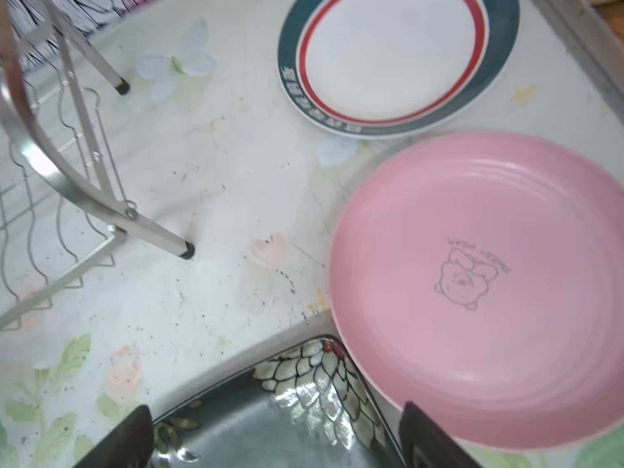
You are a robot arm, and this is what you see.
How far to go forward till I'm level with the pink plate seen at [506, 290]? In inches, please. approx. 4.4 inches
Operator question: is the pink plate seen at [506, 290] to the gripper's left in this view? no
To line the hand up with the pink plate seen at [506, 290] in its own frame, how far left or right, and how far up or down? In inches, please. right: 6.6 inches, down: 0.9 inches
